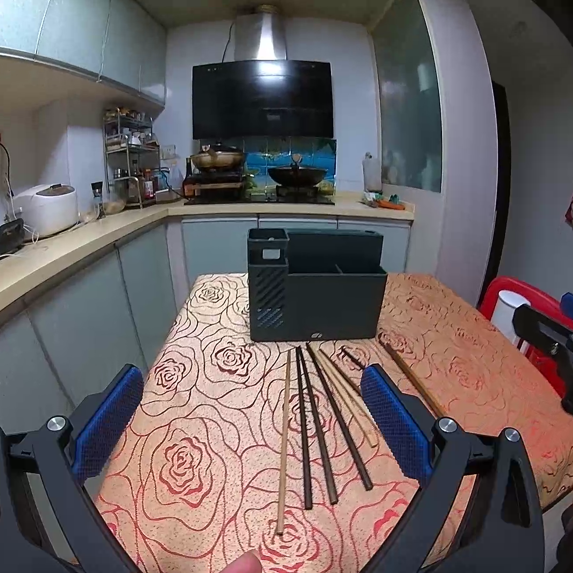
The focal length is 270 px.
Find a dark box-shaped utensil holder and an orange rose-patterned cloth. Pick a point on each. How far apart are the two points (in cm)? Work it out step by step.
Dark box-shaped utensil holder: at (315, 285), depth ≈ 37.6 cm
Orange rose-patterned cloth: at (187, 496), depth ≈ 19.4 cm
Difference in the image plane ≈ 24.8 cm
Depth difference = 37.6 - 19.4 = 18.2 cm
Distance = √(difference in the image plane² + depth difference²) = √(24.8² + 18.2²) = 30.8 cm
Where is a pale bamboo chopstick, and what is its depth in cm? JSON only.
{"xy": [285, 407], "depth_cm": 29.6}
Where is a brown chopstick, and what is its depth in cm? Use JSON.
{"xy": [327, 390], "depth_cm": 31.6}
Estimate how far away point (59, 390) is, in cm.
53.5
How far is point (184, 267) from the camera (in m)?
1.339
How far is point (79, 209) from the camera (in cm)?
104.8
